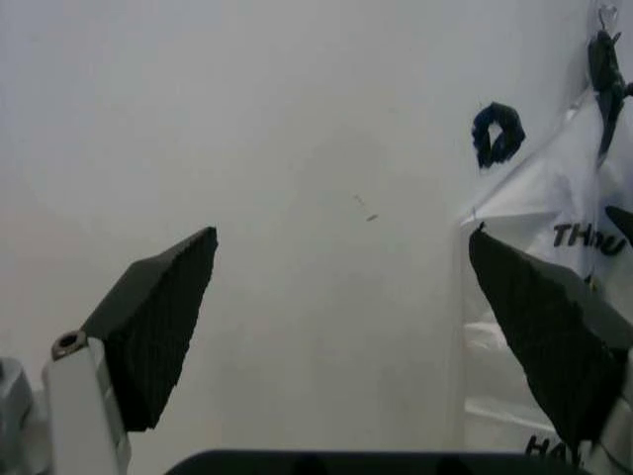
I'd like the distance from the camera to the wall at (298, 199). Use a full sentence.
The distance between the lens and the wall at (298, 199) is 0.331 metres.
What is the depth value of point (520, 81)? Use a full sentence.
Measured from the camera, point (520, 81) is 0.348 metres away.
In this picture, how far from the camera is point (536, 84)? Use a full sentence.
Seen from the camera, point (536, 84) lies at a depth of 0.351 metres.
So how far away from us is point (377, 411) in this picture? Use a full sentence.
The distance from the camera to point (377, 411) is 0.376 metres.
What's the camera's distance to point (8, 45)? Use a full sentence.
The distance from the camera to point (8, 45) is 0.275 metres.
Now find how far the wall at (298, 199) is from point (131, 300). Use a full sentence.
A string stretched from point (131, 300) to the wall at (298, 199) would measure 0.256 metres.
